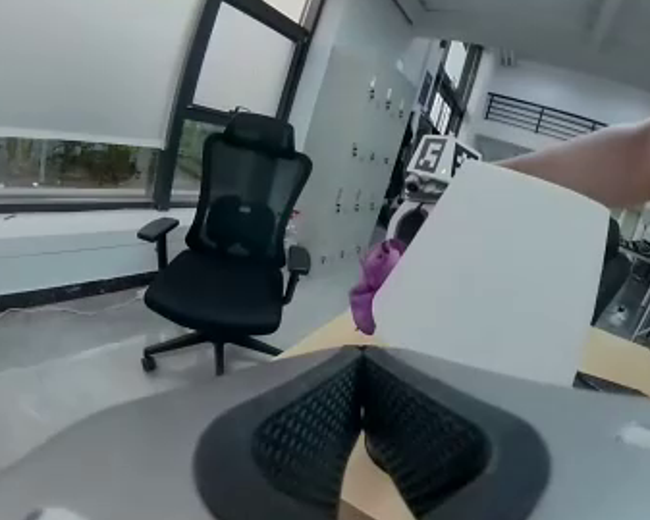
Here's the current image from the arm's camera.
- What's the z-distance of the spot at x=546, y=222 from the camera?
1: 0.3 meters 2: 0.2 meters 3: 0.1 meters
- 2
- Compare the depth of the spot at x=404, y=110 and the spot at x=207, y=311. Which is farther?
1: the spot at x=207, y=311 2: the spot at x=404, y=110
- 2
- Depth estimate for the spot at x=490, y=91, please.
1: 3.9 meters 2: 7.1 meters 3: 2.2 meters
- 1
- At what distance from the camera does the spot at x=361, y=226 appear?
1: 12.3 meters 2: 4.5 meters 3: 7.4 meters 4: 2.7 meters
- 4
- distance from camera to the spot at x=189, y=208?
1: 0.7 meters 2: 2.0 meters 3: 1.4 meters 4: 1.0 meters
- 2
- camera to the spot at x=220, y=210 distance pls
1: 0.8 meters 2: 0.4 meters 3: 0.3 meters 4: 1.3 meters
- 4
